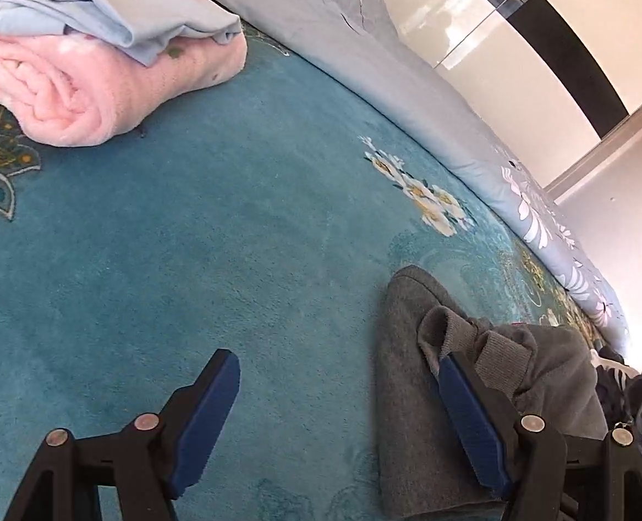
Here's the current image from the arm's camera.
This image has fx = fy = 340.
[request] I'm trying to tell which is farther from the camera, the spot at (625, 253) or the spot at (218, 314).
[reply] Between the spot at (625, 253) and the spot at (218, 314), the greater distance from the camera belongs to the spot at (625, 253).
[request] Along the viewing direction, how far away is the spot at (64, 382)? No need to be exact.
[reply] The distance from the camera to the spot at (64, 382) is 11 centimetres.
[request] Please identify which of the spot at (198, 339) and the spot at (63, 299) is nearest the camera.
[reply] In the comparison between the spot at (198, 339) and the spot at (63, 299), the closer to the camera is the spot at (63, 299).
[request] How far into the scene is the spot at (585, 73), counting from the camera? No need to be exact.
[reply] Looking through the camera, the spot at (585, 73) is about 126 centimetres away.
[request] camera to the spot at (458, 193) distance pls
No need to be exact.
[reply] From the viewpoint of this photo, the spot at (458, 193) is 57 centimetres away.
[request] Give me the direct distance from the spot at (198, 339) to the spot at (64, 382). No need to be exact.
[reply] The segment joining the spot at (198, 339) and the spot at (64, 382) has a length of 8 centimetres.
